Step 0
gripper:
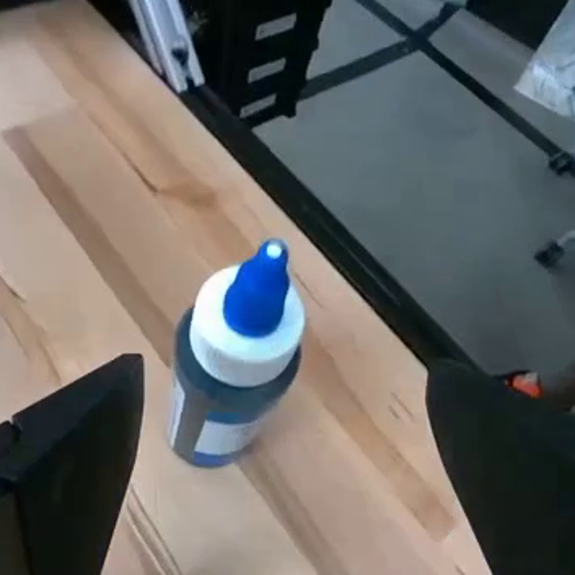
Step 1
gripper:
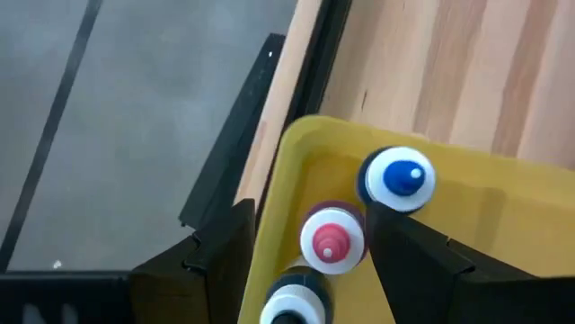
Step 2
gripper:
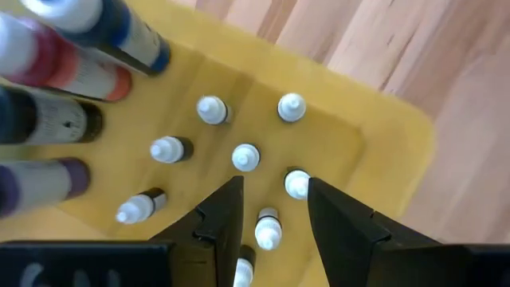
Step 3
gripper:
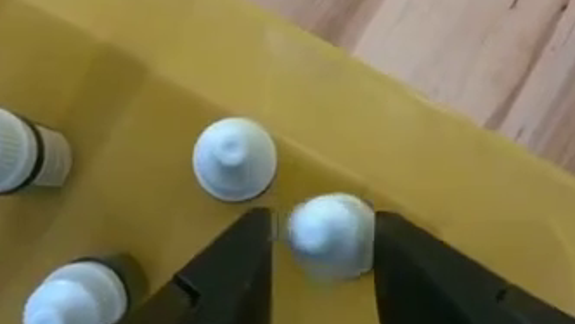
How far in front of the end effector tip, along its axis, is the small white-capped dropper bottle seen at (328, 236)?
9 millimetres ahead.
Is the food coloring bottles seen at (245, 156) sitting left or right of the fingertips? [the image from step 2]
Easy: left.
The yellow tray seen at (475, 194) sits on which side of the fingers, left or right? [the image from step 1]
My answer: right.
